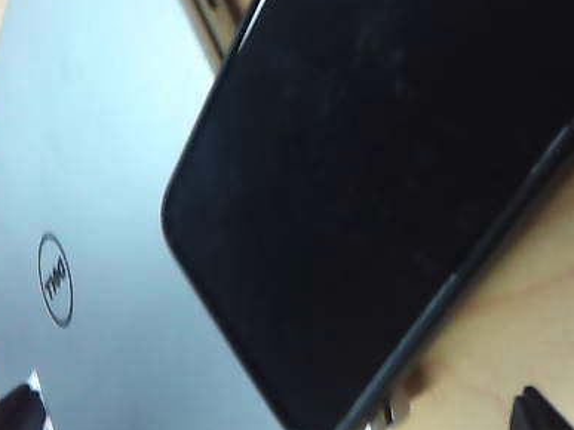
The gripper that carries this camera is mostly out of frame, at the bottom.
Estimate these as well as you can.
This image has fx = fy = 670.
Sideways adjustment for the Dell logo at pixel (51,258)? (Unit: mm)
left by 124 mm

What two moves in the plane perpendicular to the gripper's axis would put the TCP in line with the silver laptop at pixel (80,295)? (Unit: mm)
left by 102 mm and down by 114 mm

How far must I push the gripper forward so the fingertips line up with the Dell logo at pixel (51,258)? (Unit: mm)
164 mm

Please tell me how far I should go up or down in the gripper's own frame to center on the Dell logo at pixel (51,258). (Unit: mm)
down by 115 mm

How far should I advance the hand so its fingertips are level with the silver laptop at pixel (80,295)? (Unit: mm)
140 mm

